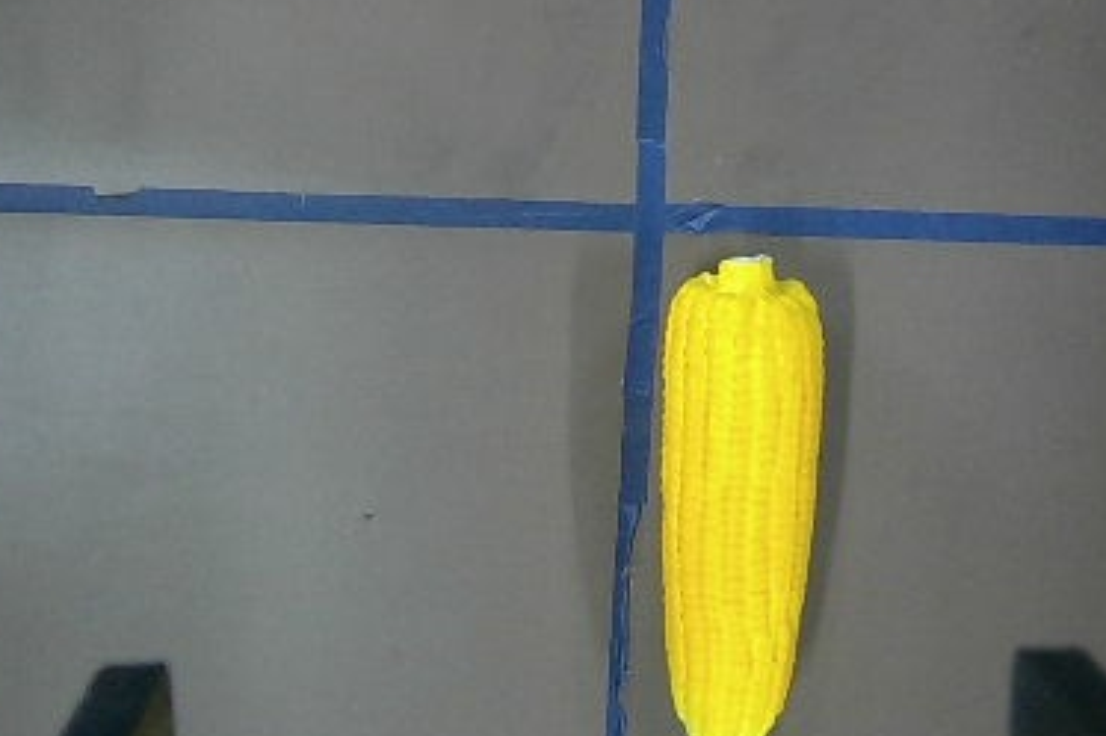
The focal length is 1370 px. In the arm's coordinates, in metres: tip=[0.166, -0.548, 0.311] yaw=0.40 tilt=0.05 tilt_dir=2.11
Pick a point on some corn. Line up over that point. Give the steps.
Corn: at (743, 373)
Going straight down, the gripper lands at: (532, 310)
Offset right in the image ≈ 0.064 m
Offset up in the image ≈ -0.015 m
Image right, in the arm's axes = (cos(yaw), sin(yaw)) = (cos(0.40), sin(0.40)) = (0.921, 0.389)
Image up, in the arm's axes = (-sin(yaw), cos(yaw)) = (-0.389, 0.921)
Move = offset right * image right + offset up * image up = 0.064 * (0.921, 0.389) + (-0.015) * (-0.389, 0.921) = (0.065, 0.011) m
Goal = tip + move = (0.166, -0.548) + (0.065, 0.011) = (0.231, -0.537) m
Distance to move = sqrt(0.065^2 + 0.011^2) = 0.066 m
Lined up to begin with (within 0.02 m)? 0.066 >= 0.02, so no
